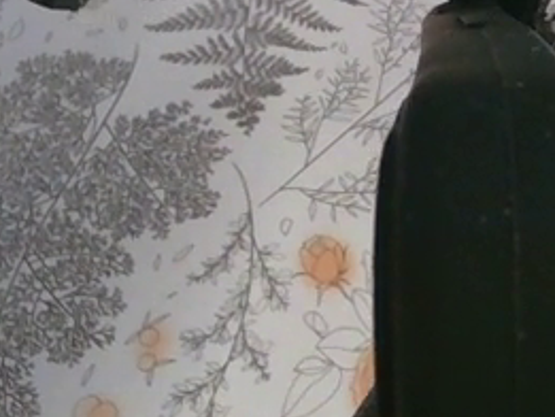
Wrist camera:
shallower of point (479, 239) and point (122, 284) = point (479, 239)
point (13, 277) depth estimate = 14 inches
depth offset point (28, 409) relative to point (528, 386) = 11 inches
